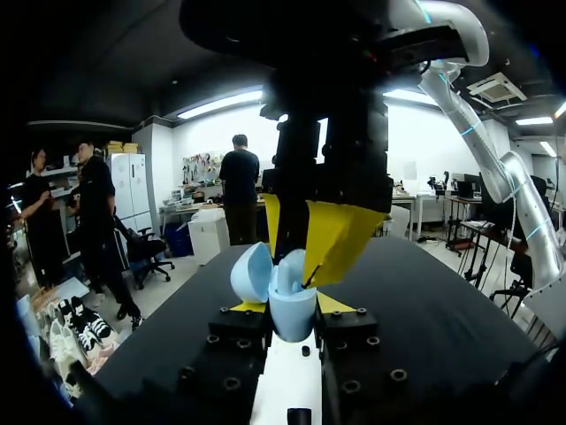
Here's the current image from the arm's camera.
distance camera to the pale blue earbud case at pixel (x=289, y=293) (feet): 0.3
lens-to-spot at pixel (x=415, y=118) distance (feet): 8.5
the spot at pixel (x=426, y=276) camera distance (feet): 1.1
